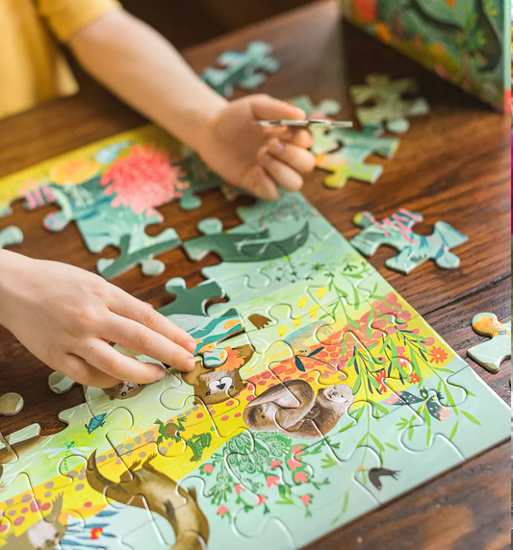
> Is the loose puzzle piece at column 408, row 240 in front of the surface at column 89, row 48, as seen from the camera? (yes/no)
yes
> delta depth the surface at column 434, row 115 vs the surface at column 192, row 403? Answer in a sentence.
The surface at column 434, row 115 sits 158 mm further back.
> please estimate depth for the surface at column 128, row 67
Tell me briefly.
About 779 mm from the camera.
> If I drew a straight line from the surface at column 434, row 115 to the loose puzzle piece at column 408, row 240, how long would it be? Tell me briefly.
Around 136 mm, point to point.
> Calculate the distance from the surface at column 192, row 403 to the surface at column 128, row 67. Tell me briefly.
About 312 mm, straight-line.
